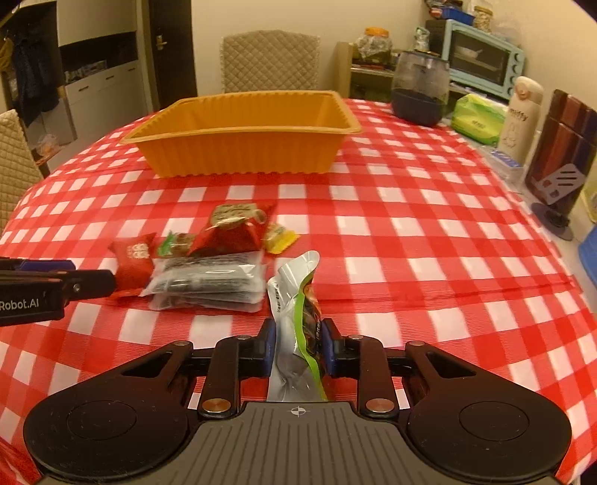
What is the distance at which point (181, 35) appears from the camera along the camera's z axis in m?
2.050

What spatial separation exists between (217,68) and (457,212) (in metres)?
1.409

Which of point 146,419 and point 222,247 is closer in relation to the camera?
point 146,419

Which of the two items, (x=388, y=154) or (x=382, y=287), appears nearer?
(x=382, y=287)

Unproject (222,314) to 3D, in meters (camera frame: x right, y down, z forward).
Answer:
(-0.050, 0.038, 0.179)

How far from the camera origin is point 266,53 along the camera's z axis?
3.097 ft

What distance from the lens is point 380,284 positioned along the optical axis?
0.200 m

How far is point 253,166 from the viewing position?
0.302 meters

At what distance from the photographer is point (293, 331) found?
0.123m

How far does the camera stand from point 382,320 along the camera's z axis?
0.584ft

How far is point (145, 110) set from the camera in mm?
2473

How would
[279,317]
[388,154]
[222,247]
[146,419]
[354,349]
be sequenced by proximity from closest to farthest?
[146,419] < [354,349] < [279,317] < [222,247] < [388,154]

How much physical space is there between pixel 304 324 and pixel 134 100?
320.2cm

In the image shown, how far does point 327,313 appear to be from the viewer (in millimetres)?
182

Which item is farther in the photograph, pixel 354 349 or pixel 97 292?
pixel 97 292

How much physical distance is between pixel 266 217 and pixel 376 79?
1381 mm

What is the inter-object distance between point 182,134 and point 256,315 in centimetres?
20.0

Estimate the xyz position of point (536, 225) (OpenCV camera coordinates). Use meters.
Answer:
(0.312, -0.042, 0.263)

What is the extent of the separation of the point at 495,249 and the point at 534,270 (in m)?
0.054

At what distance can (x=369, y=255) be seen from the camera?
22.2cm

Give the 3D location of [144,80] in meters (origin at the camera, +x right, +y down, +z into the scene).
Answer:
(-1.693, -1.953, 2.256)

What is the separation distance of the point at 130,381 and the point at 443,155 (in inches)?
18.43

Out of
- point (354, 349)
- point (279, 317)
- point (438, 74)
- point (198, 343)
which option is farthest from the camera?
point (438, 74)
